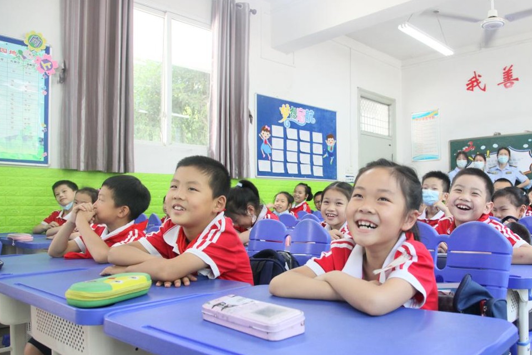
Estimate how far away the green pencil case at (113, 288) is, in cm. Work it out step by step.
Edge pixels: (66, 299), (152, 281)
Actual span ≈ 20.1 cm
Span in pixels = √((152 − 66)² + (299 − 281)²) = 88 px
Focal length ≈ 440 px
Distance from the camera = focal length × actual span ÷ span in pixels = 440 × 20.1 ÷ 88 = 100.5 cm
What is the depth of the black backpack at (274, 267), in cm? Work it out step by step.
Edge pixels: (250, 264), (299, 264)
Actual span ≈ 18.6 cm
Span in pixels = 299 − 250 = 49 px
Distance from the camera = focal length × actual span ÷ span in pixels = 440 × 18.6 ÷ 49 = 167.0 cm
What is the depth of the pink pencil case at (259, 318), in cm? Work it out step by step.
Edge pixels: (202, 305), (305, 330)
Actual span ≈ 18.5 cm
Span in pixels = √((305 − 202)² + (330 − 305)²) = 106 px
Distance from the camera = focal length × actual span ÷ span in pixels = 440 × 18.5 ÷ 106 = 76.8 cm
